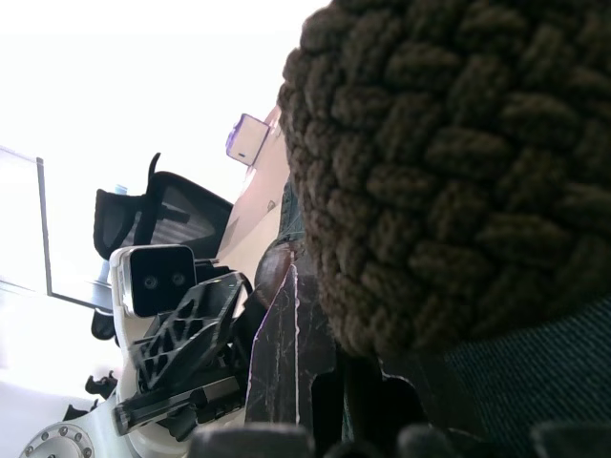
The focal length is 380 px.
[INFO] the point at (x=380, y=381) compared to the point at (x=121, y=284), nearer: the point at (x=380, y=381)
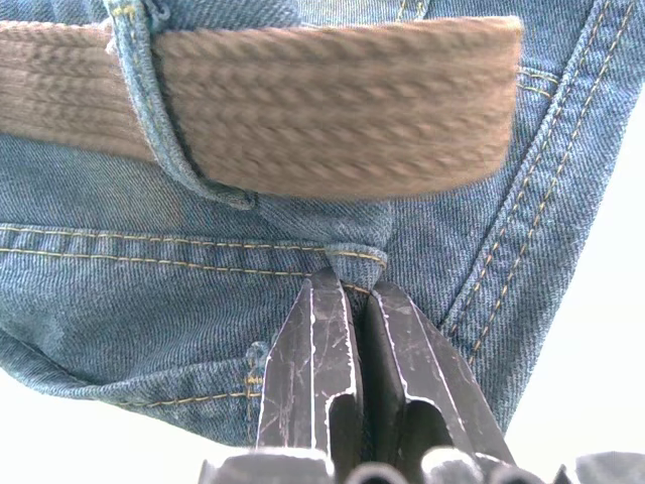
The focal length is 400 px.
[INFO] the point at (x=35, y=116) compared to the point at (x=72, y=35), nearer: the point at (x=72, y=35)
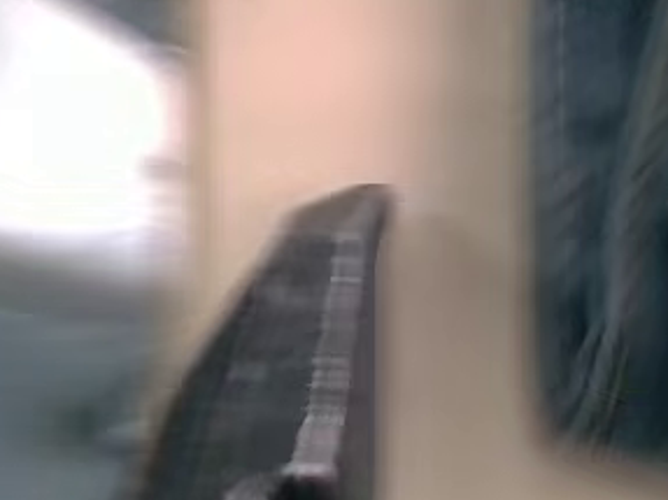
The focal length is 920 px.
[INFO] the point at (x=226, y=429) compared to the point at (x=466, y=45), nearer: the point at (x=226, y=429)
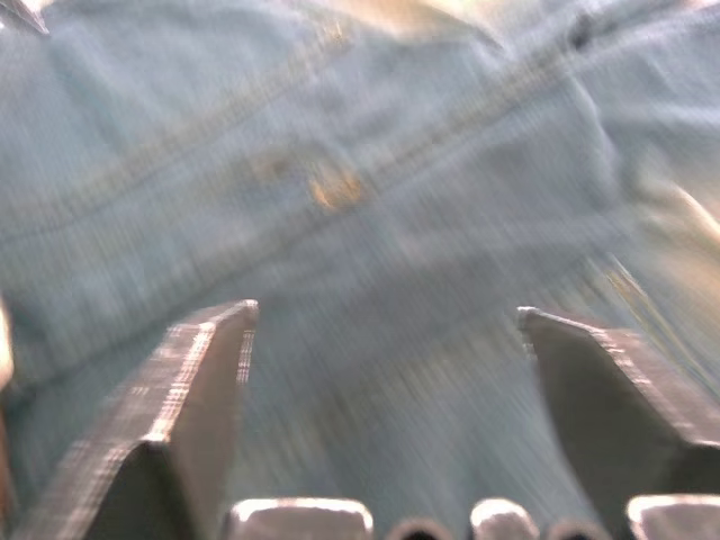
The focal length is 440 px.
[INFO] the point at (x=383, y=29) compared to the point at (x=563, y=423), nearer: the point at (x=563, y=423)
